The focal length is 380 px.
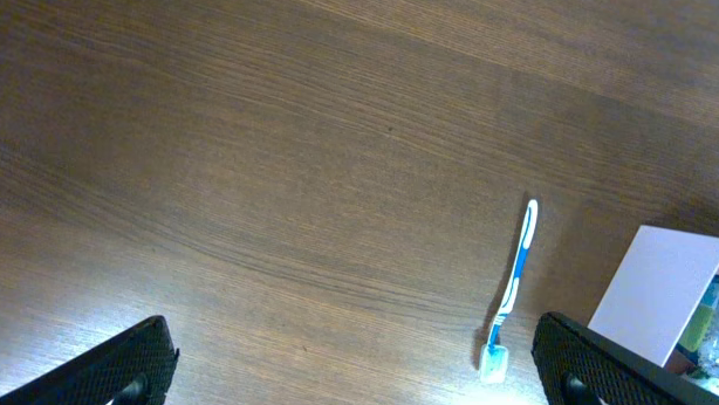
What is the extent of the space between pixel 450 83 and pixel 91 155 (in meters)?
0.36

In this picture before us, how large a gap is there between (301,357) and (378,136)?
0.24m

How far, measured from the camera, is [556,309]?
393 millimetres

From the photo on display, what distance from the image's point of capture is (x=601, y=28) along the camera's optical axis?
14.77 inches

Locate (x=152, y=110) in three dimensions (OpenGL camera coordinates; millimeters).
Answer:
(-205, 91, -373)

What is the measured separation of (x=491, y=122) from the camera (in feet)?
1.25

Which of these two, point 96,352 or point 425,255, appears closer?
point 96,352

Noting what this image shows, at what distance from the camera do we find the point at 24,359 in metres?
0.39

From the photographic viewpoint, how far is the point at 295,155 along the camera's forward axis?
0.38m

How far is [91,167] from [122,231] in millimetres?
70

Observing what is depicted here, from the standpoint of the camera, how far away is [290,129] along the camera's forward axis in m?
0.38

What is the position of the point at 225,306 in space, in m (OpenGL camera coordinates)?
(-0.137, -0.106, -0.388)

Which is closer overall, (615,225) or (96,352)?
(96,352)

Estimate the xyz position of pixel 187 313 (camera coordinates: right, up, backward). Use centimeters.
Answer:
(-17.6, -11.3, -38.8)

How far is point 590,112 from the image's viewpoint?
0.38m

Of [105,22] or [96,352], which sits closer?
[96,352]

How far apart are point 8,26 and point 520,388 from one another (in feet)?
2.07

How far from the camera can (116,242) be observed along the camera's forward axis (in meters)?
0.38

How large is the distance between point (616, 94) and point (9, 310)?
2.146 feet

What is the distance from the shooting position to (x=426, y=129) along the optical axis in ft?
1.24

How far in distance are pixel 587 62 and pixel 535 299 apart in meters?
0.24
